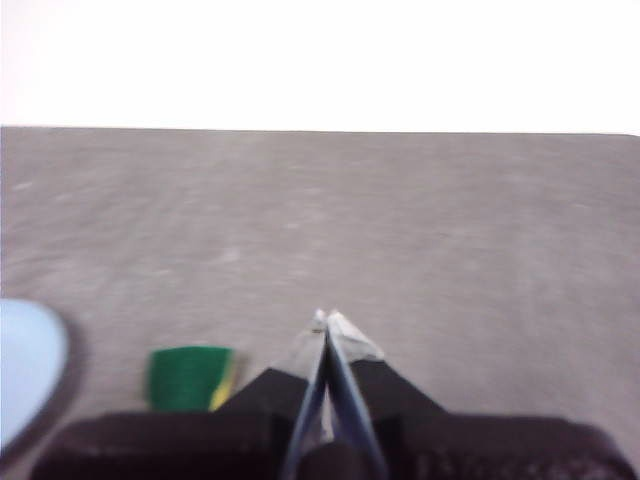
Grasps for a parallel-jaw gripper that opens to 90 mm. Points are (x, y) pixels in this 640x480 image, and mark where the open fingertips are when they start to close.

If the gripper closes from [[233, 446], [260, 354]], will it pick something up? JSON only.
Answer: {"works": false, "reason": "misses"}

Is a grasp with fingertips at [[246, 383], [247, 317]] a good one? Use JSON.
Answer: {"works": false, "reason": "slips"}

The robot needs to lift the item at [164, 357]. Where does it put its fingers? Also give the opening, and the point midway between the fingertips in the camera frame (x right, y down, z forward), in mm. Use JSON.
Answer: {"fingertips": [[143, 384], [246, 381]], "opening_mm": 87, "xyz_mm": [-112, 122, 381]}

